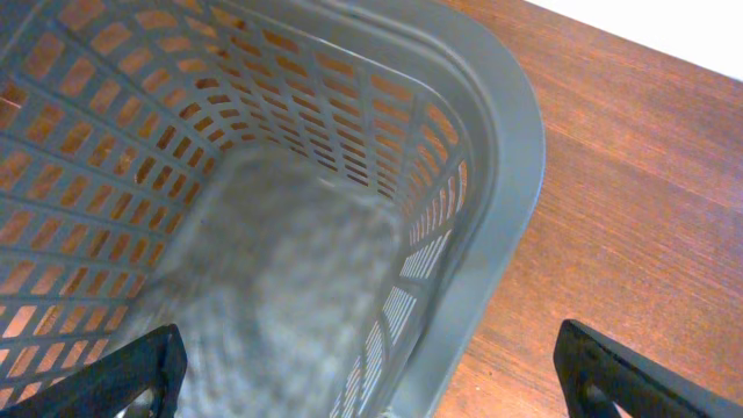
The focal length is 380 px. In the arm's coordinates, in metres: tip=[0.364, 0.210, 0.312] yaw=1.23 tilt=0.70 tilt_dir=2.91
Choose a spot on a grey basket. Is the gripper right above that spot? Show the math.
Grey basket: pixel (171, 52)
Going straight down, the gripper lands at: (397, 312)
Error right in the image ≈ -0.167 m
Error up in the image ≈ 0.191 m
Image right, in the arm's axes = (cos(yaw), sin(yaw)) = (cos(1.23), sin(1.23)) = (0.334, 0.942)
Image up, in the arm's axes = (-sin(yaw), cos(yaw)) = (-0.942, 0.334)
Move = error right × image right + error up × image up = -0.167 × (0.334, 0.942) + 0.191 × (-0.942, 0.334) = (-0.236, -0.094) m
Goal = tip + move = (0.364, 0.210) + (-0.236, -0.094) = (0.128, 0.116) m
Length of the move = √((-0.236)² + (-0.094)²) = 0.254 m
Lined up (within 0.02 m)? 0.254 ≥ 0.02, so no
